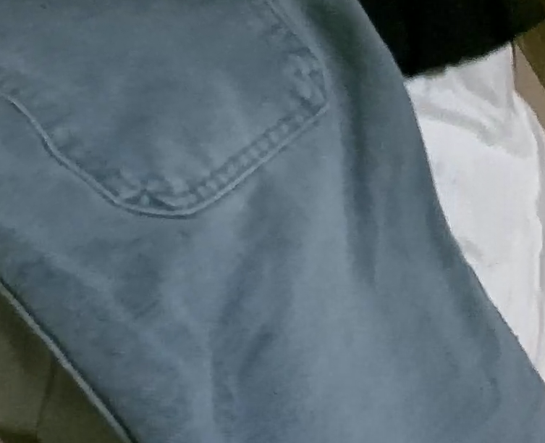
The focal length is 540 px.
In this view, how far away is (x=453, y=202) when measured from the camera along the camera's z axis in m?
0.367

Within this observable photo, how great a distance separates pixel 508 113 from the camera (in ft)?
1.555

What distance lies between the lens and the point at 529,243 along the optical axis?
1.369ft

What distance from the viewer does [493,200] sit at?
404 mm

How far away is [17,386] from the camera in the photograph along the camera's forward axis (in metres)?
0.178

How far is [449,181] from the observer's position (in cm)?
37.4
